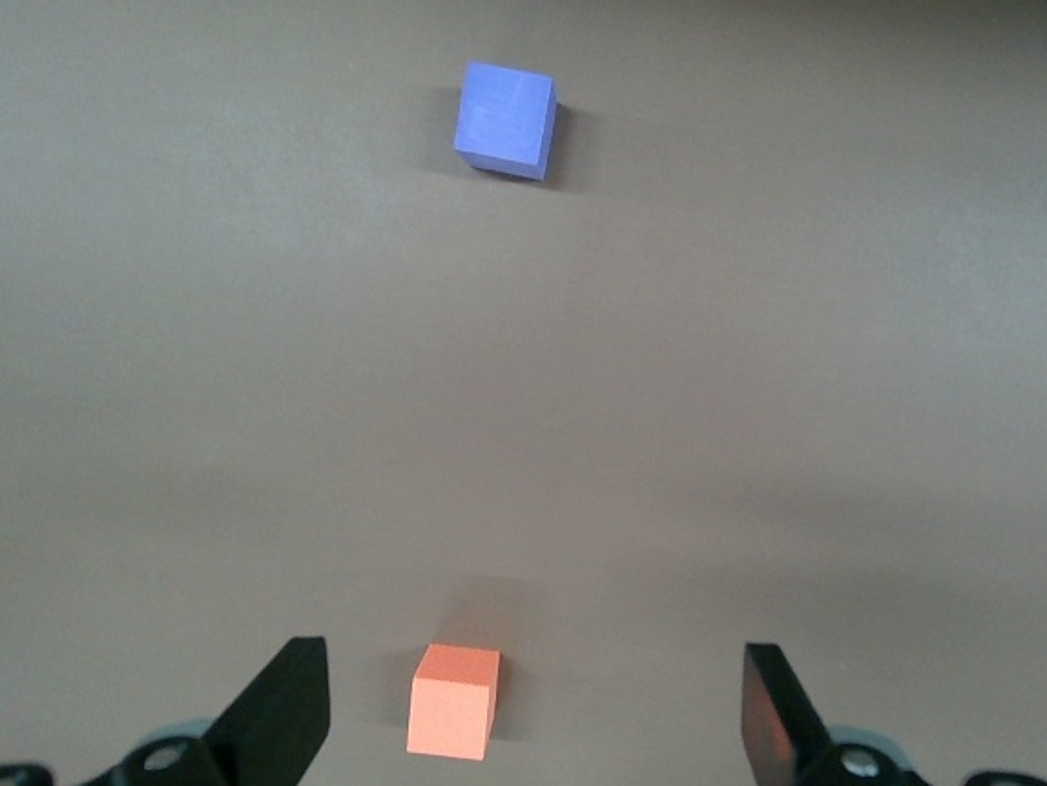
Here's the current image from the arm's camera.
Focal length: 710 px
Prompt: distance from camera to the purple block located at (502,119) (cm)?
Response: 48.8 cm.

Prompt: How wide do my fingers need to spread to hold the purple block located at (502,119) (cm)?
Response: 6.5 cm.

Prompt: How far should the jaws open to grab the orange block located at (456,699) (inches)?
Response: 2.6 in.

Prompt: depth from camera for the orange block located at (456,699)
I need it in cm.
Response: 54.8 cm.

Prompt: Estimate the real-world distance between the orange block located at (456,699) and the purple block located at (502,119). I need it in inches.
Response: 17.1 in.

